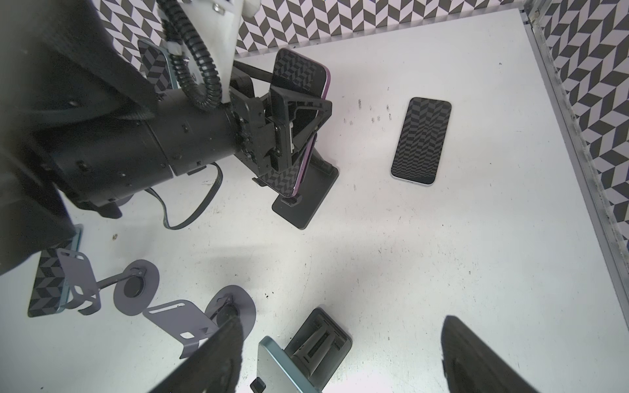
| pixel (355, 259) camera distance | 0.338 m. |
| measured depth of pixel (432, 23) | 0.459 m. |
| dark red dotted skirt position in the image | Not found. |
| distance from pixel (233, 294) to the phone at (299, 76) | 0.313 m. |
